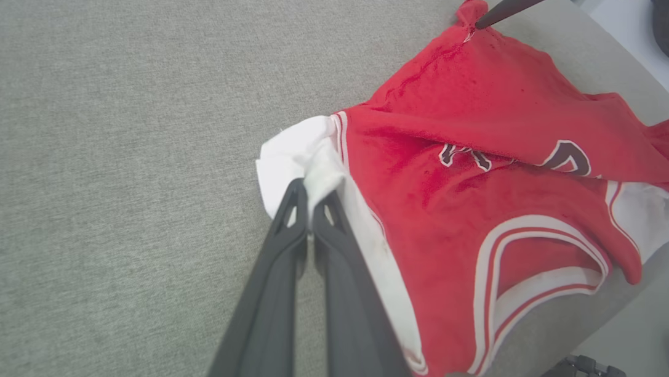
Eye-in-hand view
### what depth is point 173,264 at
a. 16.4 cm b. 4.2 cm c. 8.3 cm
a

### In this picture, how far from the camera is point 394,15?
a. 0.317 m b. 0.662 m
a

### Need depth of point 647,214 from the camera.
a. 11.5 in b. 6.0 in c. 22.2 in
a

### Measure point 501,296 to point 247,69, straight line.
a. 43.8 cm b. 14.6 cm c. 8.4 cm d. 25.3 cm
d

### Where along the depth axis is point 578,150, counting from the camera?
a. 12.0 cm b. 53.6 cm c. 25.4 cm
c

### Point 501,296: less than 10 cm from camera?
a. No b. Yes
a

